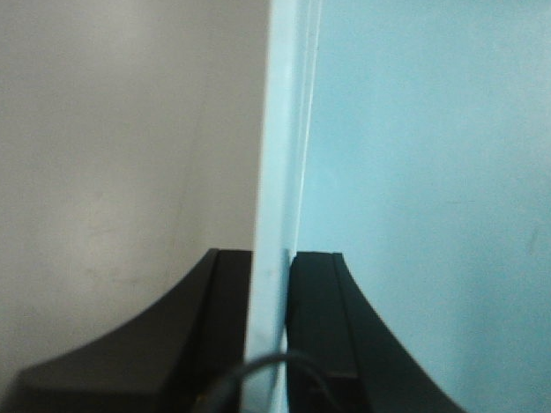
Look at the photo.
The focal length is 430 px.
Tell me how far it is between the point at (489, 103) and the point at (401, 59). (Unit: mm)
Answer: 51
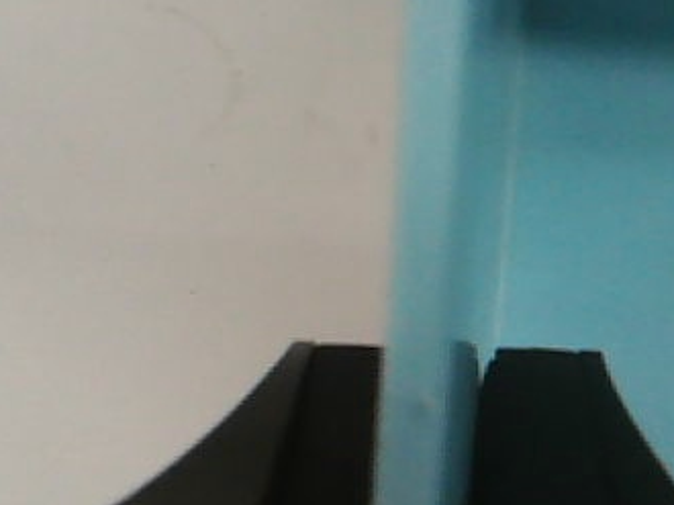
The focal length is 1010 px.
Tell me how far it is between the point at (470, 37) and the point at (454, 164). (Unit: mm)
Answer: 20
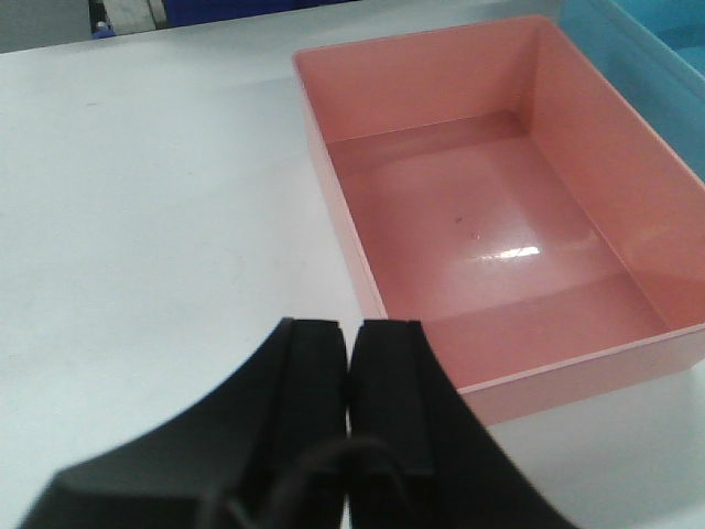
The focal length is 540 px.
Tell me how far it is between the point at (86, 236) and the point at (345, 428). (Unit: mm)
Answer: 432
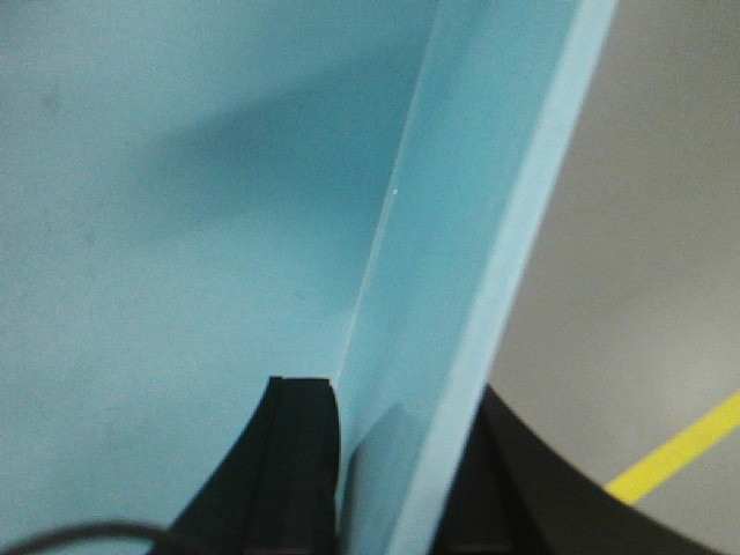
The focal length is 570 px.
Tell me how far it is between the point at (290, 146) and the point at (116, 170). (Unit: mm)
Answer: 49
